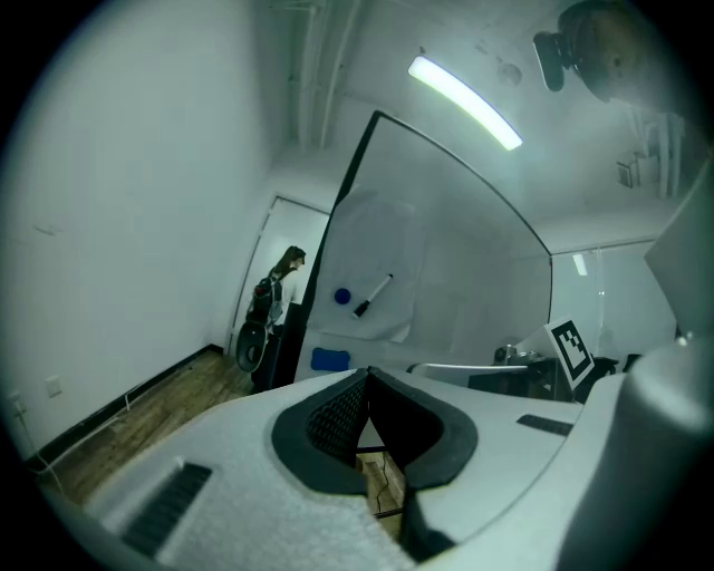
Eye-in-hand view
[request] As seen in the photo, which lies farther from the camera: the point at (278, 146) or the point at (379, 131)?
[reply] the point at (278, 146)
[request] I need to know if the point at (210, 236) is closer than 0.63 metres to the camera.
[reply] nope
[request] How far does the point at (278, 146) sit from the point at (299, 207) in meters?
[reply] 1.05 metres
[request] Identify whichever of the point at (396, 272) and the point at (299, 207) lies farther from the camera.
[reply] the point at (299, 207)
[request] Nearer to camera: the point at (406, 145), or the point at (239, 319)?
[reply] the point at (406, 145)
